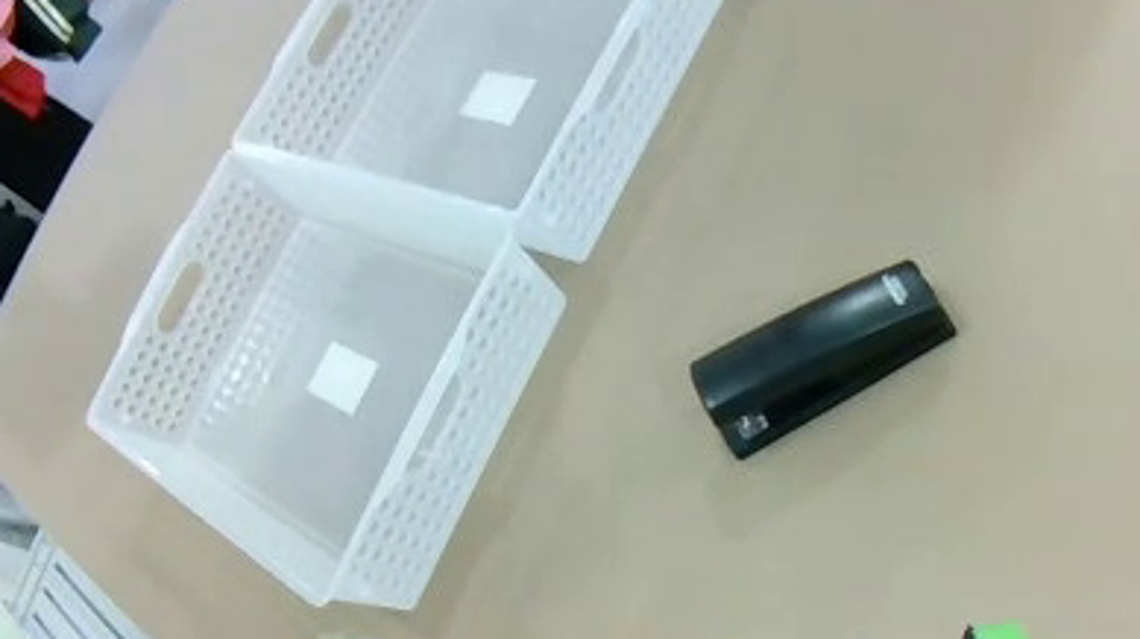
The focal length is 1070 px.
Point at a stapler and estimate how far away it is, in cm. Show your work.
Location: (824, 359)
Endpoints: (711, 414), (929, 288)
Span in the image = √((929 − 711)² + (414 − 288)²) = 252 px
True span ≈ 11.0 cm
Distance = focal length × true span ÷ span in the image = 1070 × 11.0 ÷ 252 = 46.7 cm
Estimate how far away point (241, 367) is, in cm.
69.7
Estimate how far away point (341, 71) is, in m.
0.73
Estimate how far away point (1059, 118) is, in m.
0.49
